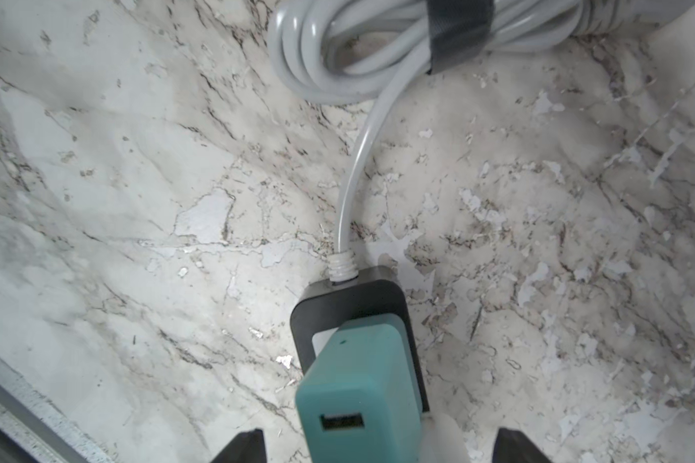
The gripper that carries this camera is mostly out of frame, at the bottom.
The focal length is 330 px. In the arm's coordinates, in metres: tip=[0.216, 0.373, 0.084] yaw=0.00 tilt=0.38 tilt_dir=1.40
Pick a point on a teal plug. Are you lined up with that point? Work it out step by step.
Teal plug: at (359, 393)
Spot straight below the gripper: (372, 454)
Gap right in the picture ≈ -0.004 m
Gap up in the picture ≈ 0.021 m
Picture right, in the arm's axes = (cos(yaw), sin(yaw)) = (cos(0.00), sin(0.00)) = (1.000, 0.000)
Picture up, in the arm's axes = (-sin(yaw), cos(yaw)) = (0.000, 1.000)
Move = gap right · picture right + gap up · picture up = -0.004 · (1.000, 0.000) + 0.021 · (0.000, 1.000) = (-0.004, 0.021) m
Target = tip + move = (0.216, 0.373) + (-0.004, 0.021) = (0.212, 0.394) m
Distance to move = √((-0.004)² + 0.021²) = 0.021 m
Lined up (within 0.02 m)? 0.021 ≥ 0.02, so no
